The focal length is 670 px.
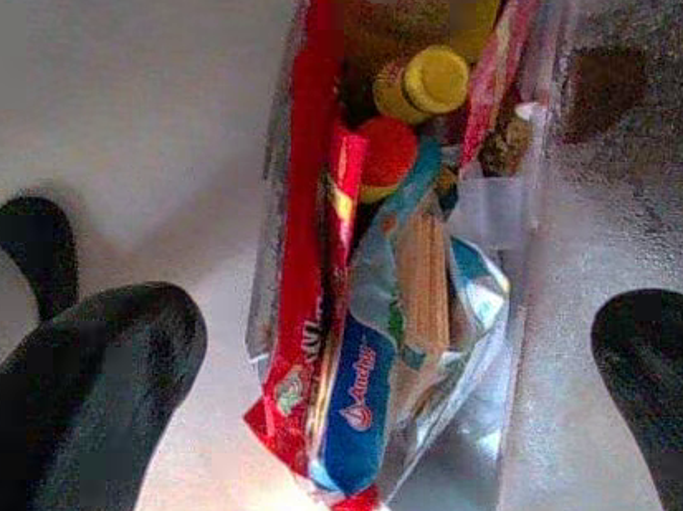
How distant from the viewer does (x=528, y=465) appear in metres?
0.139

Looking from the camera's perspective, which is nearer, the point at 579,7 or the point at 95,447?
the point at 95,447

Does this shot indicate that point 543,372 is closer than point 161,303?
No

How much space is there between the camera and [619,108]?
4.73 inches

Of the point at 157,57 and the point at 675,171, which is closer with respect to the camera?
the point at 675,171

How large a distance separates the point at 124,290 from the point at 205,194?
51.8 centimetres

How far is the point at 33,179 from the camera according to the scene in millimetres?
571

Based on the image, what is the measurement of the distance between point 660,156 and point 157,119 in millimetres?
534

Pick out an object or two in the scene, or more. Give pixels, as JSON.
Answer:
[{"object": "lowest door bin", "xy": [528, 176]}, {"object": "yellow-capped bottle", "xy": [424, 81]}]

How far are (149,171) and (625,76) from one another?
52.3cm

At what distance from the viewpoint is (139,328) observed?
0.084m

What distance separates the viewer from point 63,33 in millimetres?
567

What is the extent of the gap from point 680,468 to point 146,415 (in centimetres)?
6.7

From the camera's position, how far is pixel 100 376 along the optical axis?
0.073 meters

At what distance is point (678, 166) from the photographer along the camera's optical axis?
0.363 feet

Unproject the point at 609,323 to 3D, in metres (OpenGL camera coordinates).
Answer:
(0.038, -0.010, -0.096)

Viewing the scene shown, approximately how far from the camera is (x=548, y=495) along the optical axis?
5.25 inches

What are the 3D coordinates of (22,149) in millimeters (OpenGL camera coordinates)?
(-272, 90, -568)
